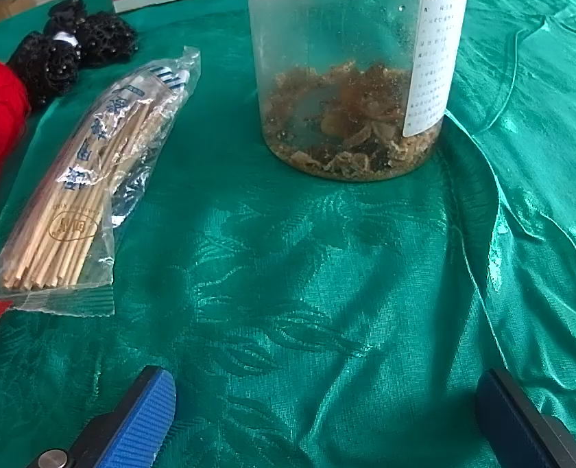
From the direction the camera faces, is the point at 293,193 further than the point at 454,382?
Yes

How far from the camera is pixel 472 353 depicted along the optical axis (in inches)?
4.52

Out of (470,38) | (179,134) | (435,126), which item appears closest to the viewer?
(435,126)

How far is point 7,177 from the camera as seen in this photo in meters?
0.195

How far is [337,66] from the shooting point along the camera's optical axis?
0.131 meters

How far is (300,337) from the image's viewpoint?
125 millimetres

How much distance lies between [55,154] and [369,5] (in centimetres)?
17.6

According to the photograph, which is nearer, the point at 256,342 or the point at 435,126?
the point at 256,342

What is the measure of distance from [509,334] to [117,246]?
5.67 inches

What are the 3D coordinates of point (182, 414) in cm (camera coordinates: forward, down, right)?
(11.2, 5.2, -3.1)

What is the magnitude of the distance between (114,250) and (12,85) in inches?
5.25

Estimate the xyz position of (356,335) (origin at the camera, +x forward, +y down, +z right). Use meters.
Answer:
(0.124, 0.030, 0.021)

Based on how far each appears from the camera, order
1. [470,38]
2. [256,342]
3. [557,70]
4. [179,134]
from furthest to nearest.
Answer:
[470,38], [557,70], [179,134], [256,342]

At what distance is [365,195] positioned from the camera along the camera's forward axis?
162 millimetres

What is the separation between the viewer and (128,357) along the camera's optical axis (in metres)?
0.125

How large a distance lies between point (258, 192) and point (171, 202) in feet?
0.118

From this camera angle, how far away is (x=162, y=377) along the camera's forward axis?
10.5 cm

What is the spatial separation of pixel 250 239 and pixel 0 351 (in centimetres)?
10.7

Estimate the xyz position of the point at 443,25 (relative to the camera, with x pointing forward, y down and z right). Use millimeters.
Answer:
(122, -70, 50)

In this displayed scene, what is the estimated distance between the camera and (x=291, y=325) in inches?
5.04

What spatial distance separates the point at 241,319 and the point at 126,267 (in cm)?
5.0

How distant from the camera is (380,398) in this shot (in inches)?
4.33
